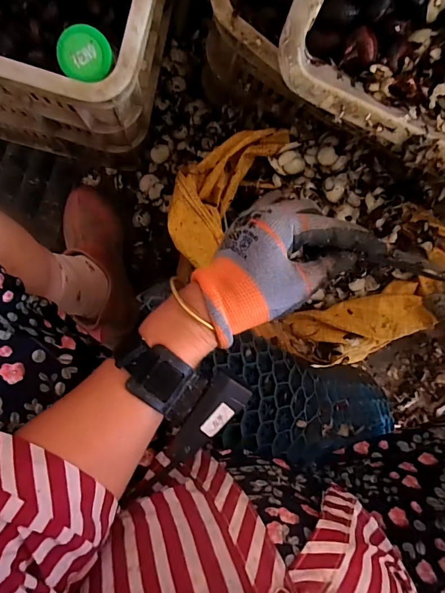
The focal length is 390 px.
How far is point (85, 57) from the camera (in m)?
0.348
